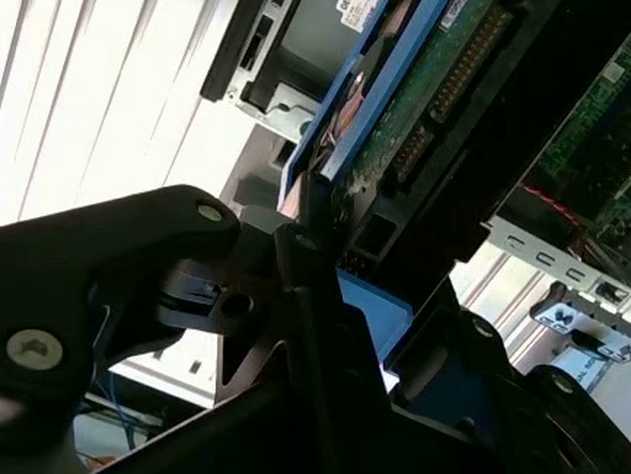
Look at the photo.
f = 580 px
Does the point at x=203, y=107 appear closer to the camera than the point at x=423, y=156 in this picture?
No
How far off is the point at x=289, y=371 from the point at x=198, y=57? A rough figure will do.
40cm
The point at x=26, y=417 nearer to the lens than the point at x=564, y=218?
Yes
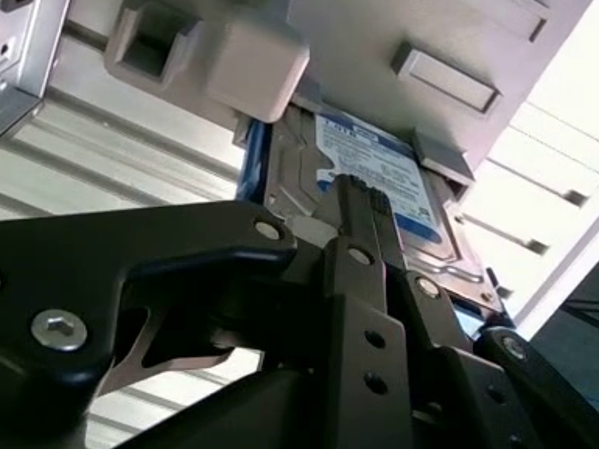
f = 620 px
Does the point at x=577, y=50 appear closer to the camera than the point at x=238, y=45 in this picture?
No
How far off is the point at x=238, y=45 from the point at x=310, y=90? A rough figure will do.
14cm
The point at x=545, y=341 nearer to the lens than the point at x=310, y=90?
No
